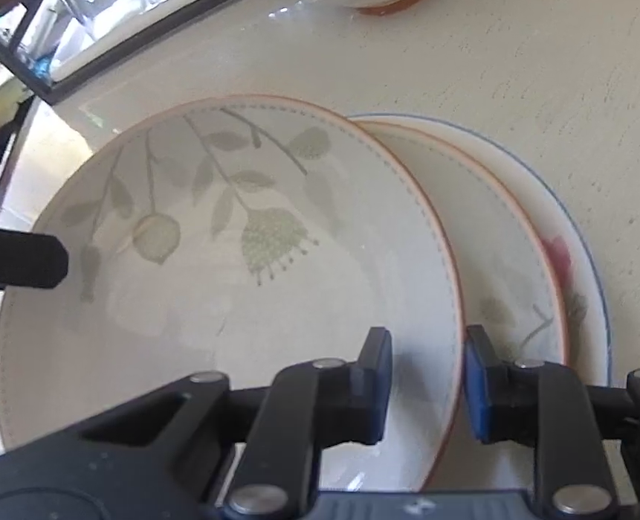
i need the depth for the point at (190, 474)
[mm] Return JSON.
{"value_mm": 72}
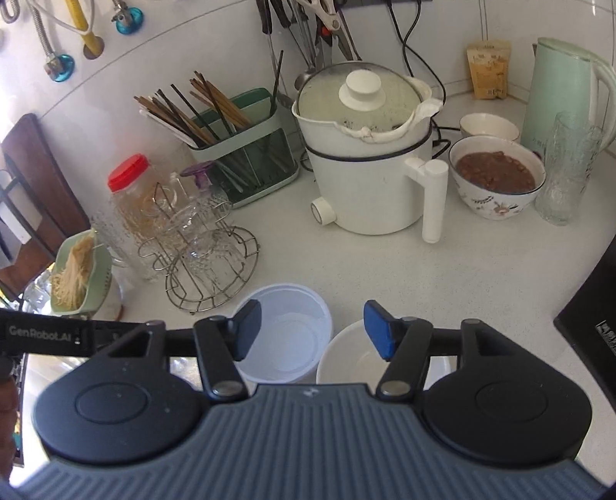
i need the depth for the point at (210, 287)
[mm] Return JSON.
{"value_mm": 397}
